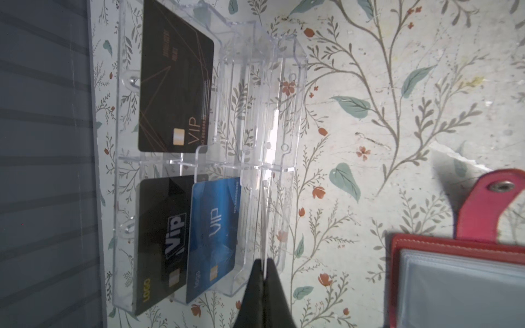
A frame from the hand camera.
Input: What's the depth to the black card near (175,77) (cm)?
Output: 12.3 centimetres.
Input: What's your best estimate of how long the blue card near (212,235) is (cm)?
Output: 8.7 centimetres.
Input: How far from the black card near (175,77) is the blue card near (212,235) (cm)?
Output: 11.3 centimetres.
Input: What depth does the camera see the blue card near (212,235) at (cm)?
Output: 14.9 centimetres.
